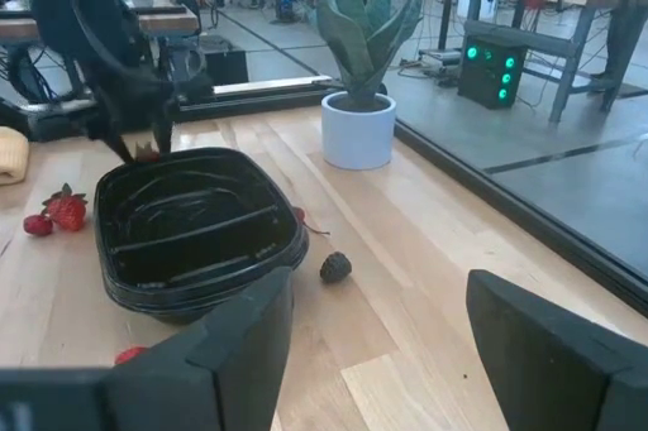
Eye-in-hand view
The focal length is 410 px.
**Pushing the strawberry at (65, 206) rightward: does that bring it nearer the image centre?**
yes

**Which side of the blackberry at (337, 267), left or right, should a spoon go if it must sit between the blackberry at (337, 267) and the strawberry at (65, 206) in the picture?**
left

